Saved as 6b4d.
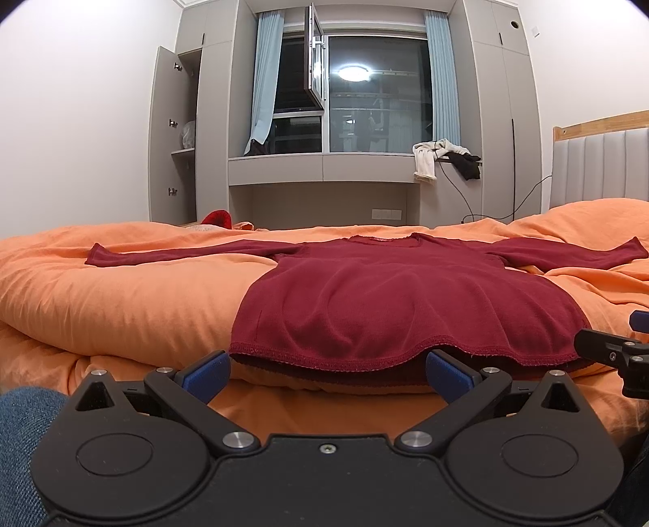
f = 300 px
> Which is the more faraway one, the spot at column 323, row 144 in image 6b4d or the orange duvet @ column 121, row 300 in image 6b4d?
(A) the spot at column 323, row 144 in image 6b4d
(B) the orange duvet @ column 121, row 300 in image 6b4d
(A) the spot at column 323, row 144 in image 6b4d
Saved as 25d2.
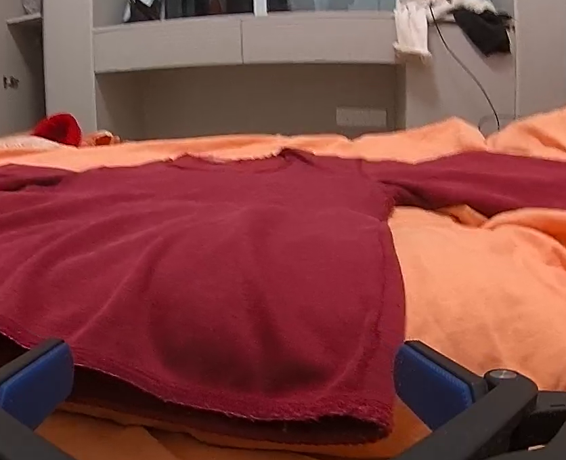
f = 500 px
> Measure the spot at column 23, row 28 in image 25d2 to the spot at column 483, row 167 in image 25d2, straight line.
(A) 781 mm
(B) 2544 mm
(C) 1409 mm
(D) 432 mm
(B) 2544 mm
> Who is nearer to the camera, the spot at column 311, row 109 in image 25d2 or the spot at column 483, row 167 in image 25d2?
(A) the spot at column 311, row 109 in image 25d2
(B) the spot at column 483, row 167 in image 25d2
(B) the spot at column 483, row 167 in image 25d2
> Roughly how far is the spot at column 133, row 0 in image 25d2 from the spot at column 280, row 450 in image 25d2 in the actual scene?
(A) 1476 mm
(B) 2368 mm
(B) 2368 mm
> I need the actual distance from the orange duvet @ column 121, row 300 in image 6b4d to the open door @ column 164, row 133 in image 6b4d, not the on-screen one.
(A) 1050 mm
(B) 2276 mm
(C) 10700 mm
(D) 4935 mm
(B) 2276 mm
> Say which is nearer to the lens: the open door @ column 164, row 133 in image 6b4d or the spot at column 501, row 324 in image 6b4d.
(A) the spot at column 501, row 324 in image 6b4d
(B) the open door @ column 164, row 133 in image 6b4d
(A) the spot at column 501, row 324 in image 6b4d
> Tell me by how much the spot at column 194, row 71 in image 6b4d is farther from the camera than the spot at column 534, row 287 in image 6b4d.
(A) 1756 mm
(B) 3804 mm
(A) 1756 mm
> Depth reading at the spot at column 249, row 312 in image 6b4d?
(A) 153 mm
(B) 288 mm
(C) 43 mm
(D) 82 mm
(B) 288 mm
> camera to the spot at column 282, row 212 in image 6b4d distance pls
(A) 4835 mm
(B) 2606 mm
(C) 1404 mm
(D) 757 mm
(B) 2606 mm
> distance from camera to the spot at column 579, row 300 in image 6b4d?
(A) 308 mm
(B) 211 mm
(A) 308 mm
